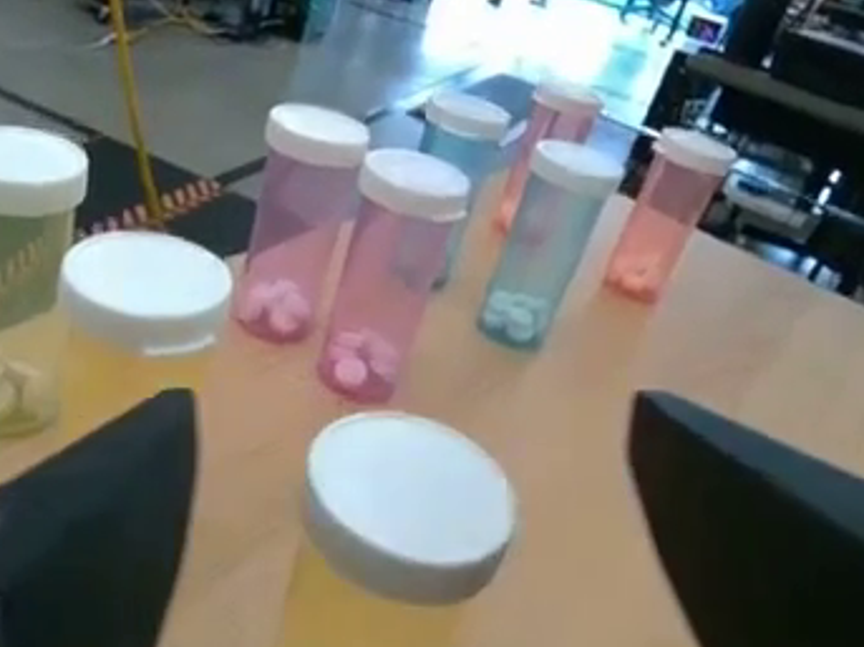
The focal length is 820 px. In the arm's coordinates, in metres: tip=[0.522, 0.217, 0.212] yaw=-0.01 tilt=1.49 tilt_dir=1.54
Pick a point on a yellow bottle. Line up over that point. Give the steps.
Yellow bottle: pixel (396, 565)
Going straight down, the gripper lands at: (407, 437)
Error right in the picture ≈ -0.002 m
Error up in the picture ≈ -0.021 m
Picture right, in the arm's axes = (cos(yaw), sin(yaw)) = (cos(-0.01), sin(-0.01)) = (1.000, -0.010)
Picture up, in the arm's axes = (-sin(yaw), cos(yaw)) = (0.010, 1.000)
Move = error right × picture right + error up × picture up = -0.002 × (1.000, -0.010) + (-0.021) × (0.010, 1.000) = (-0.002, -0.021) m
Goal = tip + move = (0.522, 0.217) + (-0.002, -0.021) = (0.520, 0.196) m
Distance to move = √((-0.002)² + (-0.021)²) = 0.021 m
Already lined up (within 0.02 m)? 0.021 ≥ 0.02, so no
